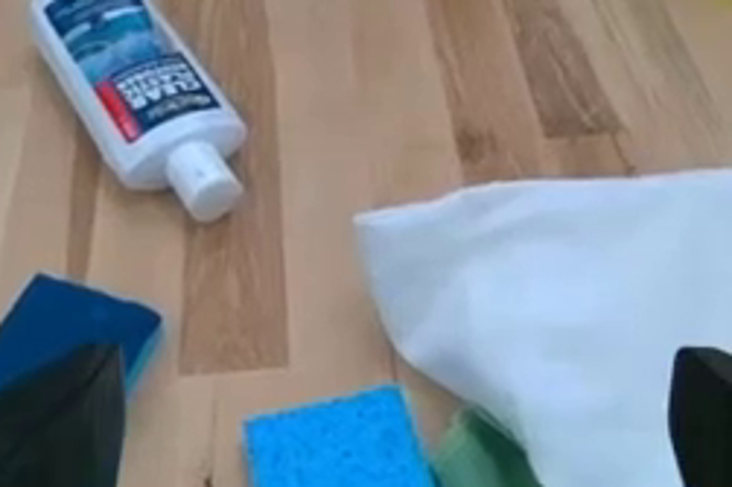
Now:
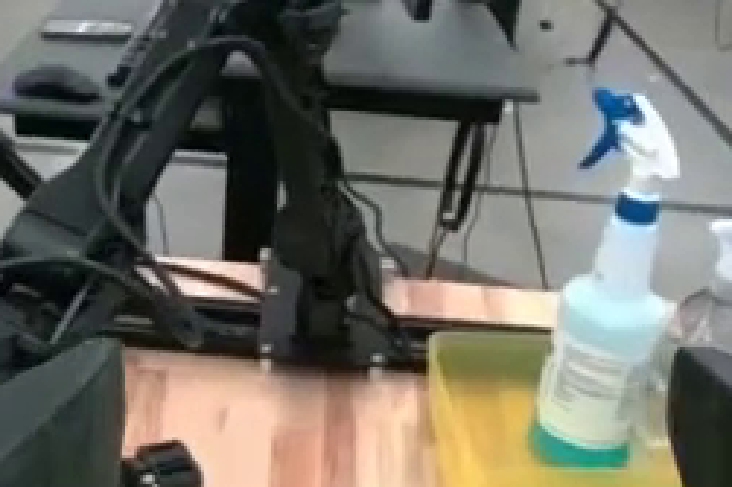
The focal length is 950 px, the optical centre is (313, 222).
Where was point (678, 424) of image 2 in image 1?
on the gripper
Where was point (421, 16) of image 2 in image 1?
out of view
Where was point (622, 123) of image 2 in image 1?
out of view
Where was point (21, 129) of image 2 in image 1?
out of view
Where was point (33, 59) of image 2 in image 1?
out of view
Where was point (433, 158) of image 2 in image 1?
out of view
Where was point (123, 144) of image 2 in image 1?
out of view
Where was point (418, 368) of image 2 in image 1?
out of view
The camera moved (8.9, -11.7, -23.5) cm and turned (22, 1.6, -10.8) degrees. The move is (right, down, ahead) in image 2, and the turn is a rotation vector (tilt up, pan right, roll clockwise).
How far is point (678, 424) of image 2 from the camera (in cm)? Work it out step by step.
Match in image 1: it moves with the camera, so can't triangulate
Estimated depth: about 10.6 cm
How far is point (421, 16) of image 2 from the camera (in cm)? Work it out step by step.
Match in image 1: out of view, so can't triangulate
Estimated depth: about 114.1 cm
